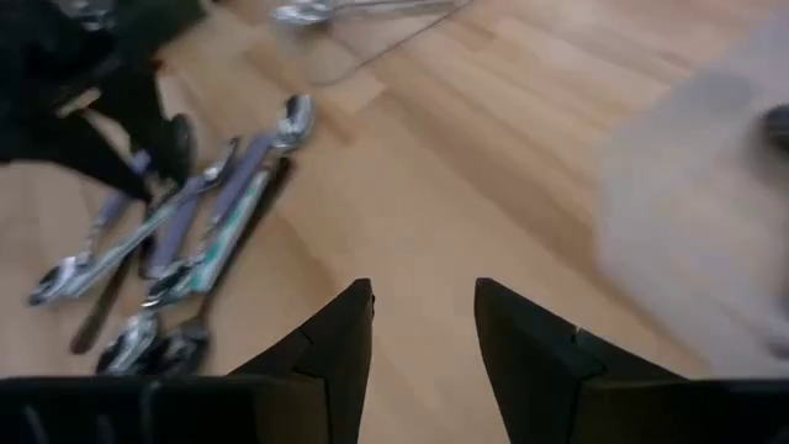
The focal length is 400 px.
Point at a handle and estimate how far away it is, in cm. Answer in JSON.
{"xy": [234, 189], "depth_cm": 31.7}
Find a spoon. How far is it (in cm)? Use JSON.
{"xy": [44, 294], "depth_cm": 30.7}
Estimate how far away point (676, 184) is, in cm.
23.5
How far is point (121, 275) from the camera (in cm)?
31.4
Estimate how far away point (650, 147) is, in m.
0.25
